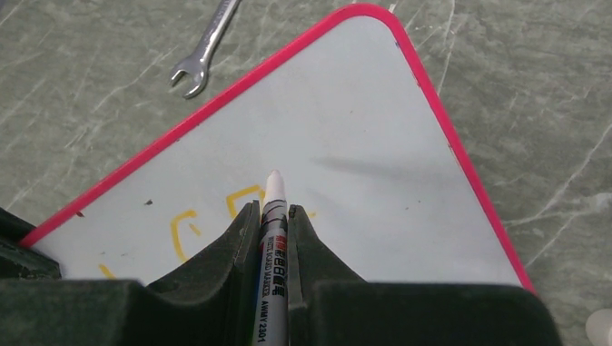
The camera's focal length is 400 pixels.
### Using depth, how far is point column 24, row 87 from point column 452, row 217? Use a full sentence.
The vector from point column 24, row 87 to point column 452, row 217 has a length of 0.53 metres.

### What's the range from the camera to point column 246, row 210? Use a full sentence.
Point column 246, row 210 appears at a camera distance of 0.13 metres.

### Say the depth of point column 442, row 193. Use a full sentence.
Point column 442, row 193 lies at roughly 0.25 metres from the camera.

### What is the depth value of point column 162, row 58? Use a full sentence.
Measured from the camera, point column 162, row 58 is 0.45 metres away.

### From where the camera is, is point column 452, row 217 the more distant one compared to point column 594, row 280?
No.

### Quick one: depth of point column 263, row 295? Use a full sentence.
From the lens, point column 263, row 295 is about 0.10 metres away.

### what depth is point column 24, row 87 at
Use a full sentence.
Point column 24, row 87 is at a depth of 0.49 metres.

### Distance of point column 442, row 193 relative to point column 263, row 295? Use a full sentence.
Between point column 263, row 295 and point column 442, row 193, the distance is 0.18 metres.

